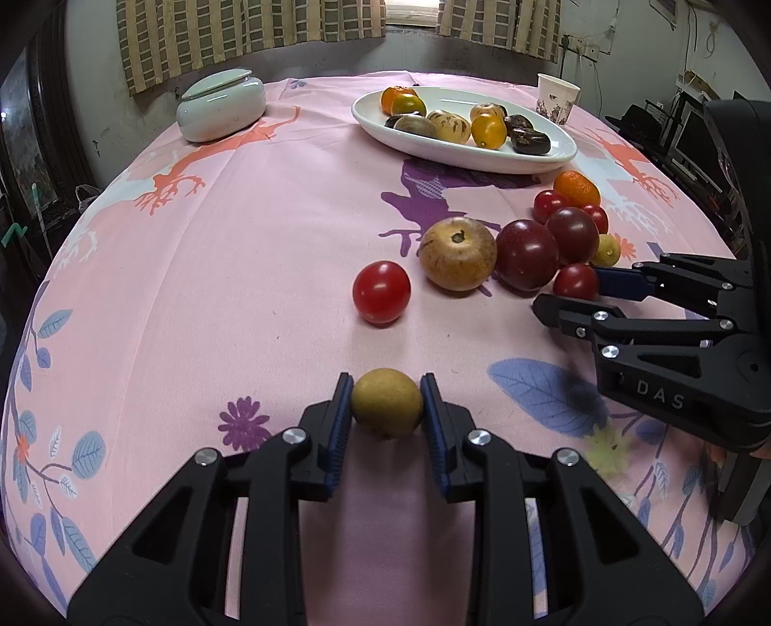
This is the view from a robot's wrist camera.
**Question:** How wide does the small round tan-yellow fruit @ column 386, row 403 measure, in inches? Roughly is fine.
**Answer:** 1 inch wide.

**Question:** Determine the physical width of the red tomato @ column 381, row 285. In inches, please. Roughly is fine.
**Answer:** Just about 1 inch.

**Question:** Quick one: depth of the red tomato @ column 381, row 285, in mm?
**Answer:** Estimated at 132 millimeters.

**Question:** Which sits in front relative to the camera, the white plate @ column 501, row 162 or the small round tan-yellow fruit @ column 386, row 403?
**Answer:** The small round tan-yellow fruit.

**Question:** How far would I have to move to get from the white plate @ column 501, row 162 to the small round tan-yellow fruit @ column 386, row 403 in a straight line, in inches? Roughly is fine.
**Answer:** roughly 8 inches

